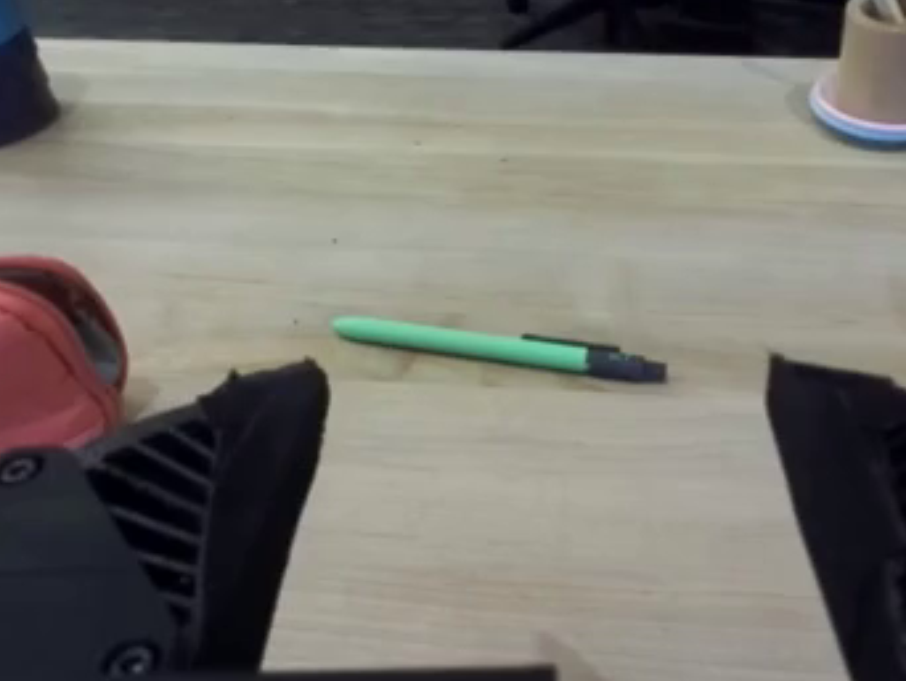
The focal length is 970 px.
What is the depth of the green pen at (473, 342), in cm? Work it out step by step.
Physical size ≈ 14.4 cm
Endpoints: (335, 323), (665, 370)
Size in pixels = √((665 − 335)² + (370 − 323)²) = 333 px
Distance = focal length × physical size / size in pixels = 970 × 14.4 / 333 = 41.9 cm
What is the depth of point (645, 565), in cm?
33.6
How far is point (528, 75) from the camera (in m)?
0.619
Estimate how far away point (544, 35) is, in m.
2.567
